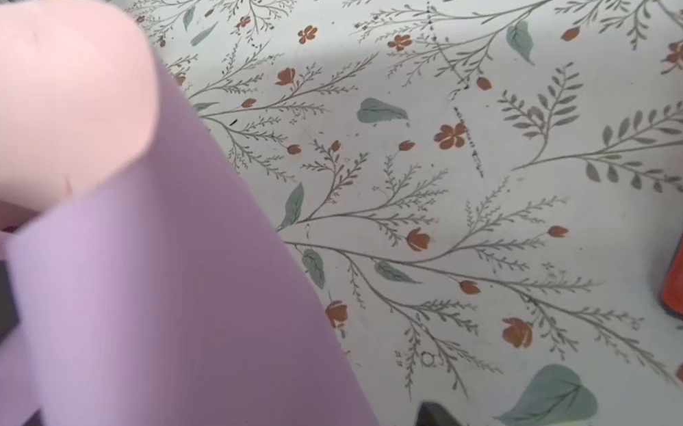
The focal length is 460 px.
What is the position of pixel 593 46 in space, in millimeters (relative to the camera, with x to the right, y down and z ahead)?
(129, -85, 273)

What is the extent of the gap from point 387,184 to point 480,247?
0.187 feet

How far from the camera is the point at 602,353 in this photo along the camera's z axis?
0.684 feet

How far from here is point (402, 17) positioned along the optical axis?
1.061 feet

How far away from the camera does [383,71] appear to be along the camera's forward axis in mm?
307

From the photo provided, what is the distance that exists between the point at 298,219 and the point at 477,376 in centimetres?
11.6

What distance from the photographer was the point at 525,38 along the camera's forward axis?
288 mm

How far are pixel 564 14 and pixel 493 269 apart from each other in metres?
0.153

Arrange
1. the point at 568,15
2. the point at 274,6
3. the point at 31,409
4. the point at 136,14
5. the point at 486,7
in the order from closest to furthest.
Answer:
the point at 31,409 < the point at 568,15 < the point at 486,7 < the point at 274,6 < the point at 136,14

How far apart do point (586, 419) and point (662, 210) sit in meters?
0.088

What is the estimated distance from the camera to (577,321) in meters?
0.215

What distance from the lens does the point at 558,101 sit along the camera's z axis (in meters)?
0.263

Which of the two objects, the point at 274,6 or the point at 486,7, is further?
the point at 274,6

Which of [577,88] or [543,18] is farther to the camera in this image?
[543,18]

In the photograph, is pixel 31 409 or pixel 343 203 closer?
pixel 31 409

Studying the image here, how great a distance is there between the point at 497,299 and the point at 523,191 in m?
0.052

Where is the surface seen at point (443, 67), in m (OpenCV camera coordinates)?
(0.058, -0.084, 0.295)

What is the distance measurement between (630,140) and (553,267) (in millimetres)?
69

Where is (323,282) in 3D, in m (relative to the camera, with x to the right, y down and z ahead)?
(-0.012, 0.033, 0.251)

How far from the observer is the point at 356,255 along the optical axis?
253 mm

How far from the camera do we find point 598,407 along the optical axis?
0.201 m

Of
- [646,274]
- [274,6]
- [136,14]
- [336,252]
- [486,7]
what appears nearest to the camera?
[646,274]

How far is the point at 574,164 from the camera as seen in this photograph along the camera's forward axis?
246 millimetres
